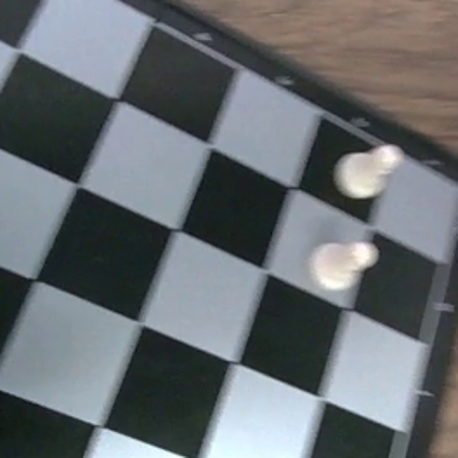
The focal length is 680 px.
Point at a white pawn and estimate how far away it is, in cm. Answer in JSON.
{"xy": [361, 174], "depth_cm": 23.3}
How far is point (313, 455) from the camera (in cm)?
21.3
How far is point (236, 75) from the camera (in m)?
0.231
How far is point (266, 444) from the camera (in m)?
0.208
